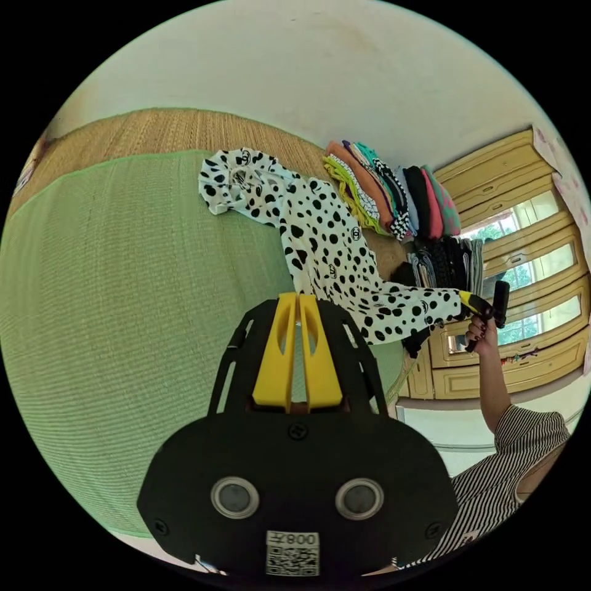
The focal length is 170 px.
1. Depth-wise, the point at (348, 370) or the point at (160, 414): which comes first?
the point at (348, 370)
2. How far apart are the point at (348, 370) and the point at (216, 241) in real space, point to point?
about 283 mm
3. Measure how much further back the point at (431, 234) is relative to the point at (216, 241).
about 451 mm
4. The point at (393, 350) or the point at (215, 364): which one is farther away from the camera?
the point at (393, 350)
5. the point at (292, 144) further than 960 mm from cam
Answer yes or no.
no
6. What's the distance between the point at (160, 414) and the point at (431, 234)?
about 1176 mm
